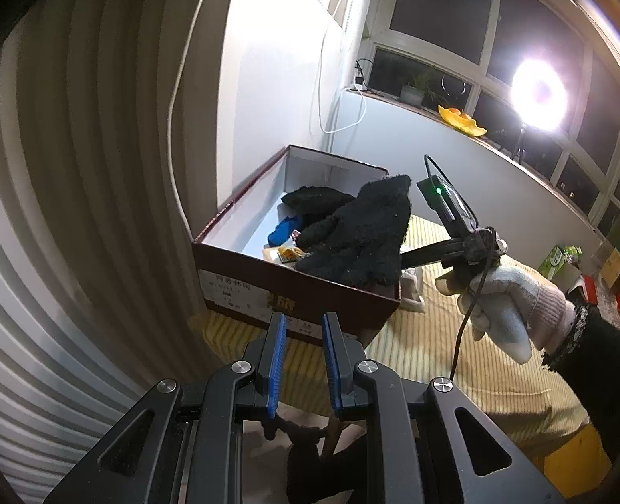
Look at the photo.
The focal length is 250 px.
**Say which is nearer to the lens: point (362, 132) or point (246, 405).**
Point (246, 405).

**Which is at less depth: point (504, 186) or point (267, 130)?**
Point (267, 130).

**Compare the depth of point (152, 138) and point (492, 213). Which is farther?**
Point (492, 213).

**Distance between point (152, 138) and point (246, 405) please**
About 10.7 in.

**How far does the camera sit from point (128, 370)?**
About 11.8 in.

